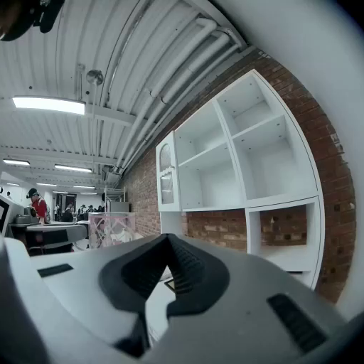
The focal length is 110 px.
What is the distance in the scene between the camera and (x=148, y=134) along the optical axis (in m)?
1.723

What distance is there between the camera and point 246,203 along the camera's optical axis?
423 mm

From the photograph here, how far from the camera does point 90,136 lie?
1.901 m

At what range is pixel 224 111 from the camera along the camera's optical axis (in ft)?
1.944

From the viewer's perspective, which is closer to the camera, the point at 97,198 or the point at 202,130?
the point at 202,130

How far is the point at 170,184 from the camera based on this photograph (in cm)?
83.0

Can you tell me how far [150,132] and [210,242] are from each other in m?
1.774

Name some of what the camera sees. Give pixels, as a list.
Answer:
- cup [112,228]

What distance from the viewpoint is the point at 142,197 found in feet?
6.910

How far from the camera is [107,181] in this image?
3.544 meters

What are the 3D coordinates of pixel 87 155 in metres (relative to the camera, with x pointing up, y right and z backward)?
(0.831, -2.946, -2.560)

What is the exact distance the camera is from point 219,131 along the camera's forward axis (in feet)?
2.661

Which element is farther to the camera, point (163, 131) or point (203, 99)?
point (163, 131)

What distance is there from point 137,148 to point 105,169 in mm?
2256

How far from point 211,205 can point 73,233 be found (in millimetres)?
827

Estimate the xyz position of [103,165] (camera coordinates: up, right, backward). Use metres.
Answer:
(0.623, -2.831, -3.304)

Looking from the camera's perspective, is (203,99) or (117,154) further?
(117,154)

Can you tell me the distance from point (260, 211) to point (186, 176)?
0.559 m
